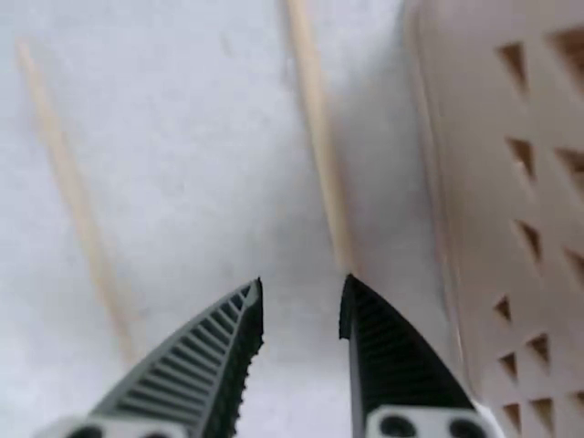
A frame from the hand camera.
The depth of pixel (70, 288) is 5.5 inches.
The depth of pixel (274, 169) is 5.0 inches.
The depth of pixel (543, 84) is 2.4 inches.
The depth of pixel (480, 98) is 3.3 inches.
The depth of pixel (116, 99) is 4.9 inches.
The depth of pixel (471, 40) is 3.3 inches.
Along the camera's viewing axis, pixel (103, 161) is 5.1 inches out.
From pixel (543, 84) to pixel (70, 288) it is 5.7 inches.
